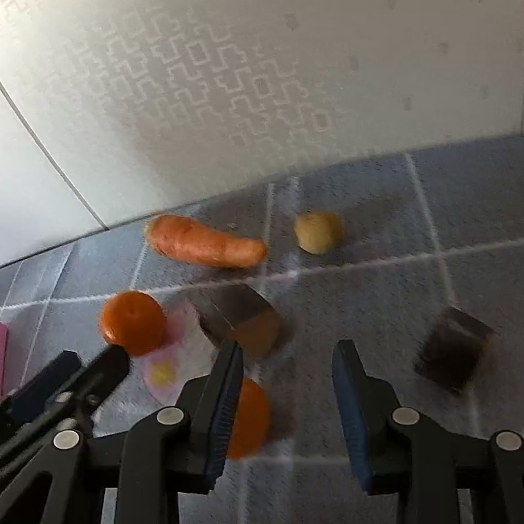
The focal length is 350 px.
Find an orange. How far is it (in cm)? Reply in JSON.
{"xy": [131, 320], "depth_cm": 18.5}
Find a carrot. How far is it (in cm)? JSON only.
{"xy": [179, 237], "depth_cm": 22.6}
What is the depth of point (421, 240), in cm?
19.6
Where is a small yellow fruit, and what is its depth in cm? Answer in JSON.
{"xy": [318, 230], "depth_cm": 19.9}
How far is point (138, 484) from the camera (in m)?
0.052
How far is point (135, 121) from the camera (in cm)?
23.4
